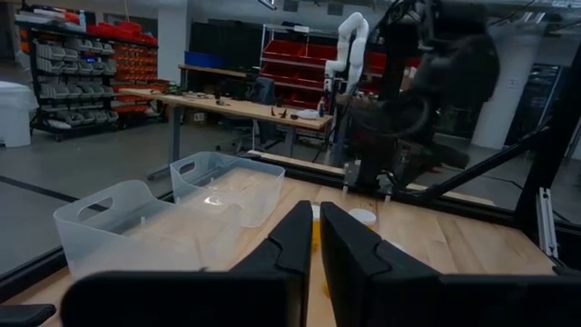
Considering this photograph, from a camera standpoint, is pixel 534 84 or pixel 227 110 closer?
pixel 227 110

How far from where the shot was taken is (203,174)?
0.689 metres

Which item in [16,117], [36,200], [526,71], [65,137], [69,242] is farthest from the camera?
[526,71]

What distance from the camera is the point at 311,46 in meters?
4.033

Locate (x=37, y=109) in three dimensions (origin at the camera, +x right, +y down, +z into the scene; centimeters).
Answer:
(-283.1, -63.0, 323.0)

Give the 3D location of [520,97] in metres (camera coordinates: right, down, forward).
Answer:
(3.463, -1.040, 4.411)

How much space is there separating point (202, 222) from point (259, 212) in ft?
0.362

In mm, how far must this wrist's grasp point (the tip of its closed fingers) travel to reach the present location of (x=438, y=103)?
364

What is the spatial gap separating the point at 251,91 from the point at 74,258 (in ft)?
10.116

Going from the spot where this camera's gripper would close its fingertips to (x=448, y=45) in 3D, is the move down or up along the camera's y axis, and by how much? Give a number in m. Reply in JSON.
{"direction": "up", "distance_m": 0.170}

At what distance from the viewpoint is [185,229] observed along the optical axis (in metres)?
0.489

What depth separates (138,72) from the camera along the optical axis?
169.96 inches

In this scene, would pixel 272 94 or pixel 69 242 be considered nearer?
pixel 69 242

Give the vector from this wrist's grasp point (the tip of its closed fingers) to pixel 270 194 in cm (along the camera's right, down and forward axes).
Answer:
(-5.4, 3.9, 49.1)

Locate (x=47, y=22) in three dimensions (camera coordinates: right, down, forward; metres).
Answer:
(-2.635, -1.549, 3.133)

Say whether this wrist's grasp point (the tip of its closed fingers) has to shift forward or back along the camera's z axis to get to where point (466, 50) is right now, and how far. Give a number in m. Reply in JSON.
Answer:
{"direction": "forward", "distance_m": 0.217}

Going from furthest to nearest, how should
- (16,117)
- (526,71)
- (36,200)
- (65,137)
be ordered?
(526,71) > (65,137) > (16,117) > (36,200)

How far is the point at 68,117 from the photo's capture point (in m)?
3.455

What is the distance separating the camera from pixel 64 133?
11.121 ft

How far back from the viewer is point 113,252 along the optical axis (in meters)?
0.331

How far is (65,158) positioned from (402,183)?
11.309 ft

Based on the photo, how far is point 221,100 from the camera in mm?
2804

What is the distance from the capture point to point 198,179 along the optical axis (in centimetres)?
66.1

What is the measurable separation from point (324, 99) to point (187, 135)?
7.004 feet

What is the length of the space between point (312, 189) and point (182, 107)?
8.090 feet

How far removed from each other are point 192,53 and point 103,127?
1.580 metres
